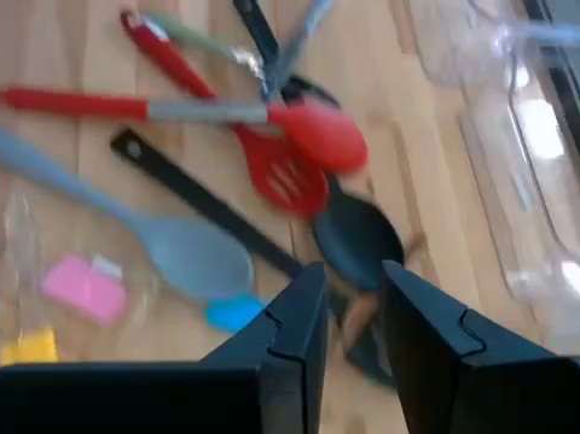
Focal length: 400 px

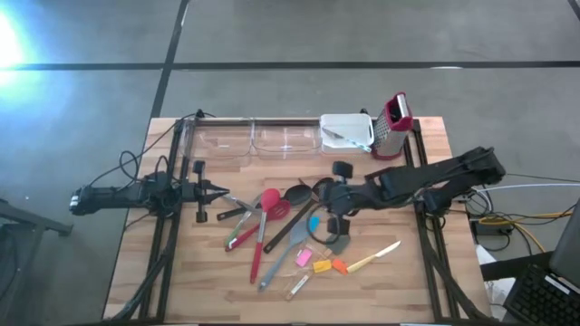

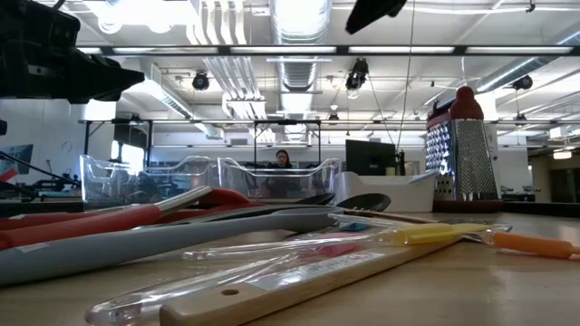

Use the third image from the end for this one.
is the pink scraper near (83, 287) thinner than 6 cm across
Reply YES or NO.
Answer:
YES
